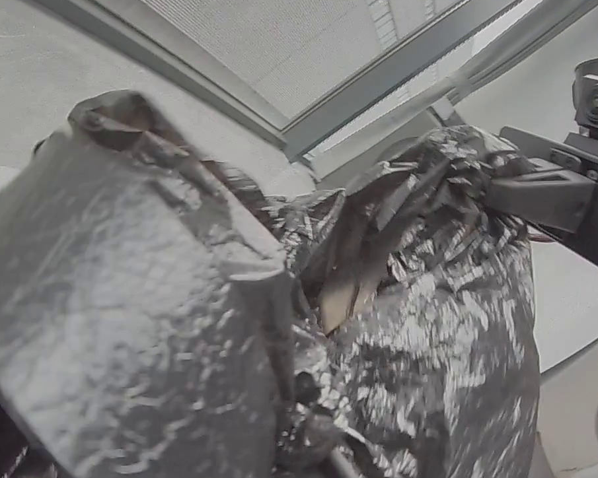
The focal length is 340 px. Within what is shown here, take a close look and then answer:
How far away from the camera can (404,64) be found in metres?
1.391

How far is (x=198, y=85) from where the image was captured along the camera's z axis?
953 millimetres

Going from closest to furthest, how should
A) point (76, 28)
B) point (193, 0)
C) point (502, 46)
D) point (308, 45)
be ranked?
1. point (76, 28)
2. point (193, 0)
3. point (308, 45)
4. point (502, 46)

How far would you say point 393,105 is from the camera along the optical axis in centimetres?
164.9

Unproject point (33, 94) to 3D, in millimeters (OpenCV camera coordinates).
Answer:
(-409, -218, 400)

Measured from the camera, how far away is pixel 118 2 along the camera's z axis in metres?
0.643

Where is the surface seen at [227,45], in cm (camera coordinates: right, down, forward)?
(-21.1, -60.0, 93.8)

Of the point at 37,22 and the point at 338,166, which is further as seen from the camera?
the point at 338,166

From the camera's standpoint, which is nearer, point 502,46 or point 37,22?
point 37,22

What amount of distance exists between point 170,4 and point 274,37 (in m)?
0.389

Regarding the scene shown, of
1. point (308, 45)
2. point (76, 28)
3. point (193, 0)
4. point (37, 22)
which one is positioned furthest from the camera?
point (308, 45)

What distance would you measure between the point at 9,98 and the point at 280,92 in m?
1.076

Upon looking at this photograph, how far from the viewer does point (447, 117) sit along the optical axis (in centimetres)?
145.7

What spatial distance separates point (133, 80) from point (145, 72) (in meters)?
0.094

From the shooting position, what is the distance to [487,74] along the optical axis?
62.72 inches

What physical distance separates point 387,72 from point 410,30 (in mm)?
213

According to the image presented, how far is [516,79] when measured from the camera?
1586mm

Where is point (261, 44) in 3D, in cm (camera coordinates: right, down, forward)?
(-11.0, -63.3, 100.1)

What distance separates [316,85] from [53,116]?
115.2cm

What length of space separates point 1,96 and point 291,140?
133.3 cm

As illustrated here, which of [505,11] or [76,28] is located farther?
[505,11]

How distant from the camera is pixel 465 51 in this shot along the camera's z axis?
4.912ft

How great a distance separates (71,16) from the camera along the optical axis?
21.69 inches
